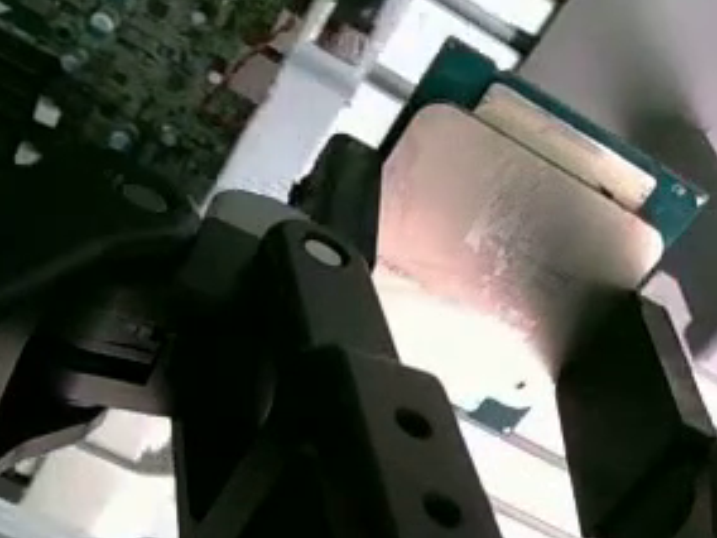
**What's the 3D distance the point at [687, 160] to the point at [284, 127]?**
7.8in.

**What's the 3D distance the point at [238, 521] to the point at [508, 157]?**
2.8in.

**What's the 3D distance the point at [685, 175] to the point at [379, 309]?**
10.9in.

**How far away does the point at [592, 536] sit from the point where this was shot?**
5.3in.

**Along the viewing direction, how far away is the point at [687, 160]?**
14.4in.

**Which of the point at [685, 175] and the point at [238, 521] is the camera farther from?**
The point at [685, 175].

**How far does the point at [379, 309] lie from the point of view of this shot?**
4.3in.

